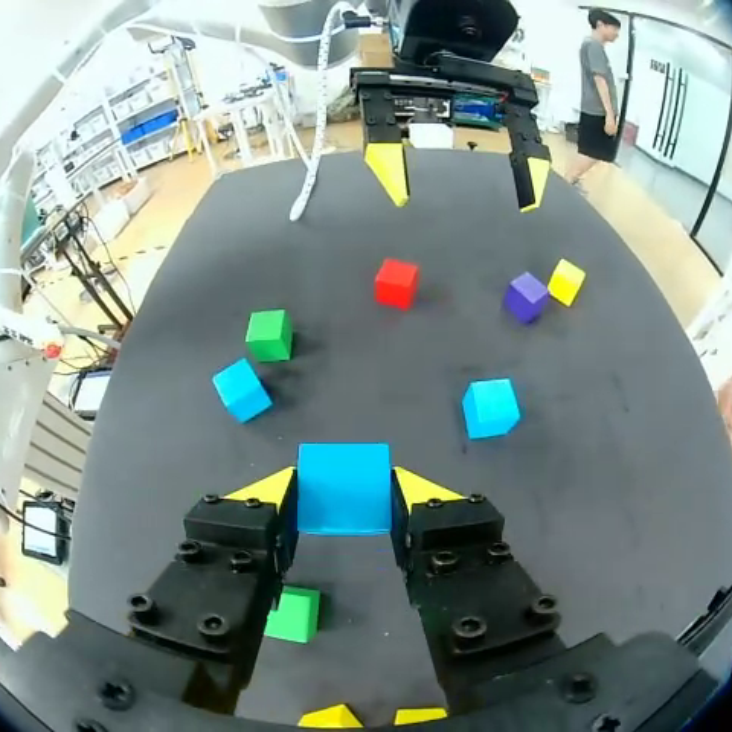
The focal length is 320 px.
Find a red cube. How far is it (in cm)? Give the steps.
Location: (395, 285)
Edge pixels: (391, 306), (401, 261)
Span in the image = sqrt((401 - 391)^2 + (306 - 261)^2) = 46 px
True span ≈ 4.1 cm
Depth = focal length * true span / span in the image = 320 * 4.1 / 46 = 28.5 cm
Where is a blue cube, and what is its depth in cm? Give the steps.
Location: (240, 388)
Edge pixels: (228, 368), (254, 415)
Span in the image = sqrt((254 - 228)^2 + (415 - 368)^2) = 54 px
True span ≈ 3.9 cm
Depth = focal length * true span / span in the image = 320 * 3.9 / 54 = 23.1 cm
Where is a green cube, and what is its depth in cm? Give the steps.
Location: (270, 327)
Edge pixels: (266, 311), (271, 361)
Span in the image = sqrt((271 - 266)^2 + (361 - 311)^2) = 50 px
True span ≈ 4.1 cm
Depth = focal length * true span / span in the image = 320 * 4.1 / 50 = 26.2 cm
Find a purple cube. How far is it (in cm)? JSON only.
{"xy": [526, 296], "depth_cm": 24.9}
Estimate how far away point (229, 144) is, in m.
3.109
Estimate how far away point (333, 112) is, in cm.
308.4
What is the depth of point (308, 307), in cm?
29.7
